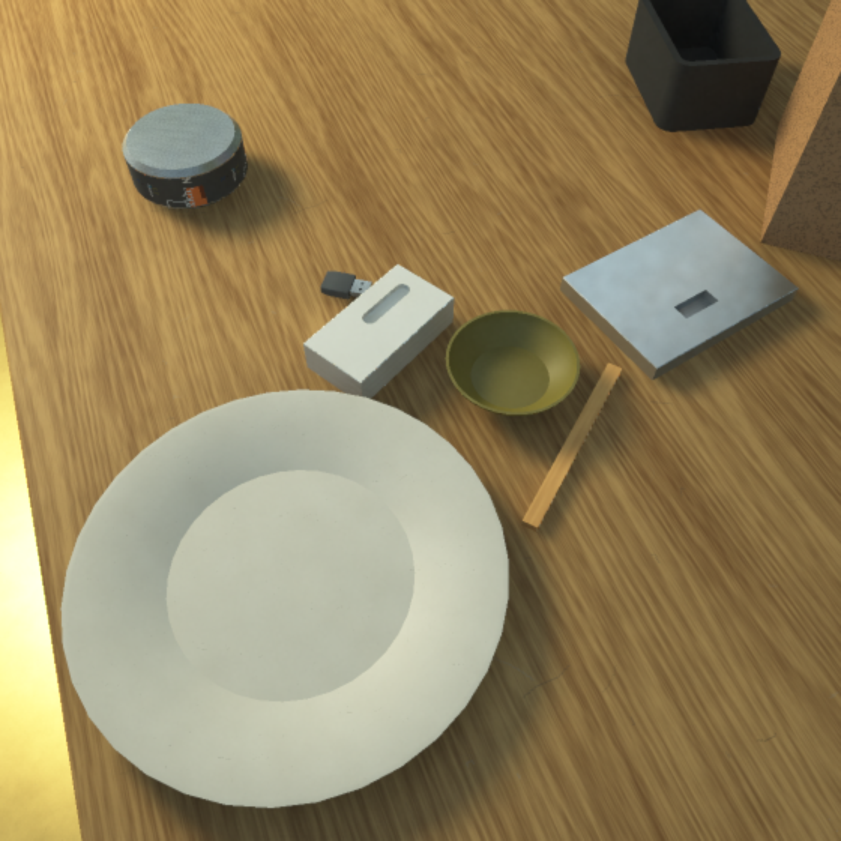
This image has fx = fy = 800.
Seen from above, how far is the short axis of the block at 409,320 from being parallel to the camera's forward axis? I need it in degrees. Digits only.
50
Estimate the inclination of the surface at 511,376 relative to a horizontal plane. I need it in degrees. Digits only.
0
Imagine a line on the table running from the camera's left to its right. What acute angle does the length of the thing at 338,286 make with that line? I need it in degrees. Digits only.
14
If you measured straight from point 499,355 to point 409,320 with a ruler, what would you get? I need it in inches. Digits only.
2.4
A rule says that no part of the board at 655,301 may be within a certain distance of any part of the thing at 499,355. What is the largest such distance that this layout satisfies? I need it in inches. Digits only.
1.4
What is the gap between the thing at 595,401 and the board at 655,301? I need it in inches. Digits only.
0.5
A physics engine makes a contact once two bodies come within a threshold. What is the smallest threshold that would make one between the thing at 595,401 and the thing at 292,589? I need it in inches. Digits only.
0.7
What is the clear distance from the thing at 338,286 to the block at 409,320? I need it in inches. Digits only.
0.3
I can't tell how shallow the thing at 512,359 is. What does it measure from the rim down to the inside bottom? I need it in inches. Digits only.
0.6
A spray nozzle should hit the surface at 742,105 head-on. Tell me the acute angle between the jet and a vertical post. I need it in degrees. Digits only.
90
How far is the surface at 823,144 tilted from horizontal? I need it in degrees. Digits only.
90
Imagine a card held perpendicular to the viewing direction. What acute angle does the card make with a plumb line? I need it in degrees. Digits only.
55
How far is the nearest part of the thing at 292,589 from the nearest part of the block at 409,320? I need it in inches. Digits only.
0.2
